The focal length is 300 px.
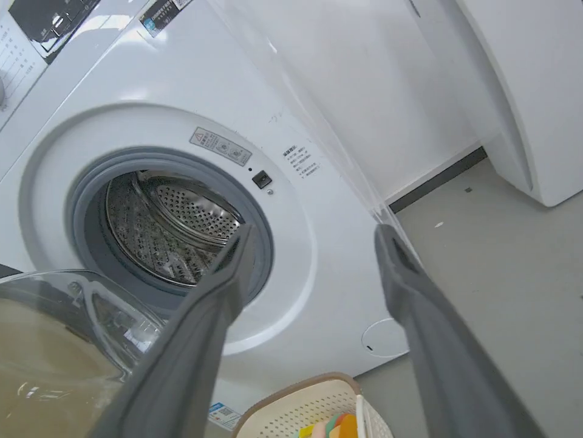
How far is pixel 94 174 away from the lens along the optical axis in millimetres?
459

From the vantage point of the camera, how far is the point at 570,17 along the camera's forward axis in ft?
1.40

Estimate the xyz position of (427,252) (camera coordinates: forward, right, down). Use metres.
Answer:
(0.794, 0.370, 0.091)

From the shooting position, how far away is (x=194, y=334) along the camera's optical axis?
0.233 feet

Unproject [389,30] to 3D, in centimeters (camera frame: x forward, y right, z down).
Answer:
(75.5, 25.6, -49.6)

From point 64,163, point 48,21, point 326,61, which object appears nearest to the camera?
point 48,21

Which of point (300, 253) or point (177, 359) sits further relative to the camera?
point (300, 253)

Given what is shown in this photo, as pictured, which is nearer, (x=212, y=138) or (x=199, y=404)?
(x=199, y=404)

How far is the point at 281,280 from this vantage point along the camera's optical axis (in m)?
0.53

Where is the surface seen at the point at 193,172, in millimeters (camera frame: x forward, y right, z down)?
(442, -142, -68)

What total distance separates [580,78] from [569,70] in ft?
0.09

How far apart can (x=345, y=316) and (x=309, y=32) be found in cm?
71.1

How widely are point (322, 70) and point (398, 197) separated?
46.7cm

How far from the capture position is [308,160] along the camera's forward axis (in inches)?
15.98

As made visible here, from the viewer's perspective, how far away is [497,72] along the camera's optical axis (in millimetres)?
488

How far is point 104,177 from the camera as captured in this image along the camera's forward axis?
1.506 feet

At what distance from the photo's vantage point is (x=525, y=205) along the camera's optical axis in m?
0.68

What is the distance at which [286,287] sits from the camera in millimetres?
539

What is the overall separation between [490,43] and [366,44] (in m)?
0.39

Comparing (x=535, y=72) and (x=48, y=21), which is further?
(x=535, y=72)

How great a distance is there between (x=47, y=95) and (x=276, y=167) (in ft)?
1.02

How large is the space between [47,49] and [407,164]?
0.87 metres

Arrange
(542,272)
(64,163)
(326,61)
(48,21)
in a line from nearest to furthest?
(48,21), (64,163), (542,272), (326,61)
